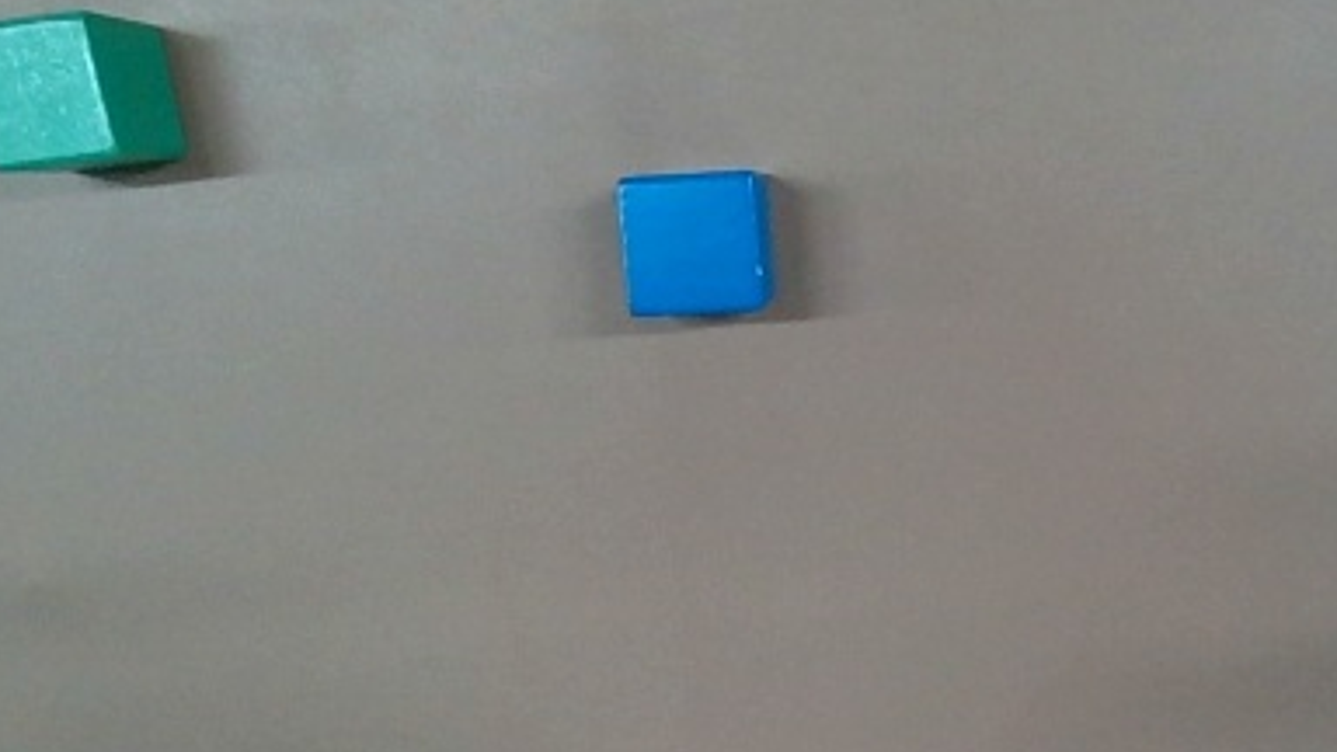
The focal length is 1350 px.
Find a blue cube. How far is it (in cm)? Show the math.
Location: (694, 245)
Opposite edges: (621, 251), (774, 240)
Apparent size = √((774 - 621)² + (251 - 240)²) = 153 px
Actual size ≈ 5.6 cm
Depth = focal length × actual size / apparent size = 1350 × 5.6 / 153 = 49.4 cm
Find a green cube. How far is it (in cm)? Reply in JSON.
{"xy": [74, 95], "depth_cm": 47.6}
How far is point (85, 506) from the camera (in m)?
0.57
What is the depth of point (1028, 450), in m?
0.55
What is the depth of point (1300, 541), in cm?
55.9
